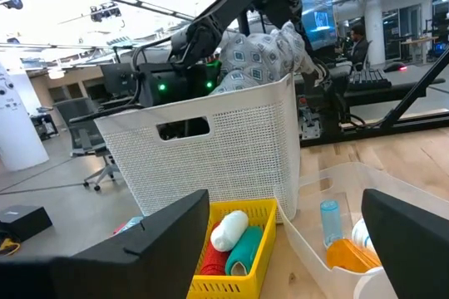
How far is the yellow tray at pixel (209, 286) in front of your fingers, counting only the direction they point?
12cm

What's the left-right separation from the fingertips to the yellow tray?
left 7cm

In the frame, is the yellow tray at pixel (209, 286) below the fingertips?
yes

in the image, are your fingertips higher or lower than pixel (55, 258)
higher

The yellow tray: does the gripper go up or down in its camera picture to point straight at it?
down

